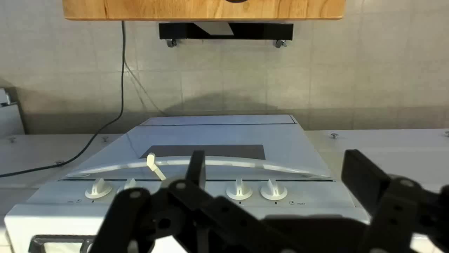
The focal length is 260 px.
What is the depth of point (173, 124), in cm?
118.6
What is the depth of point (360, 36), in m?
1.258
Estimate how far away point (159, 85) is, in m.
1.404
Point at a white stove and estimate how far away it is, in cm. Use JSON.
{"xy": [225, 134], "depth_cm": 100.3}
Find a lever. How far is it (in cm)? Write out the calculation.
Location: (155, 167)
Opposite edges: (148, 154), (160, 179)
Size in pixels = √((160 - 148)² + (179 - 154)²) = 28 px
Actual size ≈ 7.1 cm
Distance from the camera = focal length · actual size / size in pixels = 260 · 7.1 / 28 = 65.9 cm
